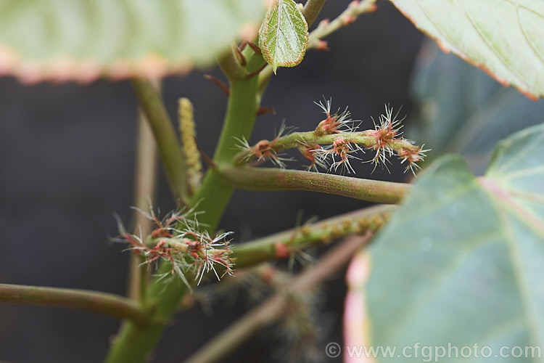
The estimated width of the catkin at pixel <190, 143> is 4mm.
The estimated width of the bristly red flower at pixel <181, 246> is 20mm.
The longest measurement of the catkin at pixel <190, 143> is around 29mm.
